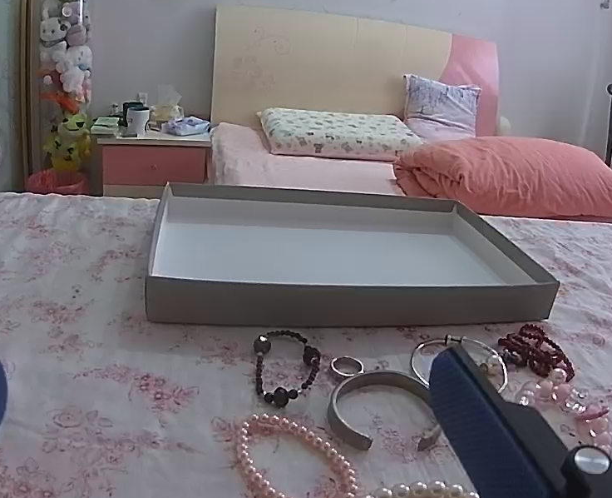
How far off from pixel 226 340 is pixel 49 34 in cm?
202.8

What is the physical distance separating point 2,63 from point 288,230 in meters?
1.841

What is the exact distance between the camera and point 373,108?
7.891 feet

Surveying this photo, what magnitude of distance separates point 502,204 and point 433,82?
1.201 meters

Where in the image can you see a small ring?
[345,364]

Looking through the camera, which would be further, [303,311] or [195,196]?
[195,196]

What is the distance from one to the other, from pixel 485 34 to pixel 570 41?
0.668 m

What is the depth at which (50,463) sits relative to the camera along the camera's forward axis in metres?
0.207

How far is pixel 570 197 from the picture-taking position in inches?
54.56

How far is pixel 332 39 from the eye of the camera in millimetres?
2252

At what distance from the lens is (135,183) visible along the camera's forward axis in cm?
202.8

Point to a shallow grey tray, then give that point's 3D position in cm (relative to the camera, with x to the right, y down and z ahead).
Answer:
(347, 308), at (3.0, 4.1, 35.4)

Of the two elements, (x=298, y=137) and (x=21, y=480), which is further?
(x=298, y=137)

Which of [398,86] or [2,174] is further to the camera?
[398,86]

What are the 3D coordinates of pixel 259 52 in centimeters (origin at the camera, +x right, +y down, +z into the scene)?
(-19.6, -89.0, 219.5)

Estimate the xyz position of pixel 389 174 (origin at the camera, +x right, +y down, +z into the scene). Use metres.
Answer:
(0.314, -0.271, 1.874)

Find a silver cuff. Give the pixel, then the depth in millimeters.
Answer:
[377,404], 290 millimeters

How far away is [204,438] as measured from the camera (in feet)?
0.807

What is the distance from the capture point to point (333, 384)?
30.5 cm

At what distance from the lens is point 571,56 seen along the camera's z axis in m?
2.660
